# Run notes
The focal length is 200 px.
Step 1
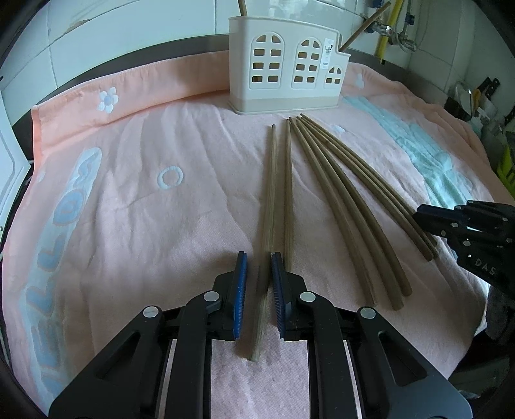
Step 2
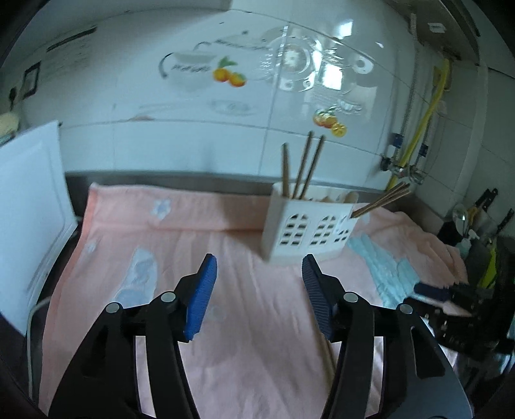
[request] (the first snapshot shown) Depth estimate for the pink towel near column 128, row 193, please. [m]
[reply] Roughly 0.156 meters.
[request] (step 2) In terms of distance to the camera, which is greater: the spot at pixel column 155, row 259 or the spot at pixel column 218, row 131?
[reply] That would be the spot at pixel column 218, row 131.
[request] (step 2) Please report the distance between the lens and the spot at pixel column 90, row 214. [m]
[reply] The spot at pixel column 90, row 214 sits about 0.307 meters away.
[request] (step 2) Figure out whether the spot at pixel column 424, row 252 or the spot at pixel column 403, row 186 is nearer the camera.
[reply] Looks like the spot at pixel column 403, row 186.
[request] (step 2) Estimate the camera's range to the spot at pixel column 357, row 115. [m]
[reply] Its depth is about 0.409 meters.
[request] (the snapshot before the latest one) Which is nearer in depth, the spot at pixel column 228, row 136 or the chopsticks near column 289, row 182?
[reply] The chopsticks near column 289, row 182.
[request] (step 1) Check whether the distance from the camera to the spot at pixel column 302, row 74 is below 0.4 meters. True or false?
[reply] True.
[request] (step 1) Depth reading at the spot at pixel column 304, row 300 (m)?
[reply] About 0.071 meters.
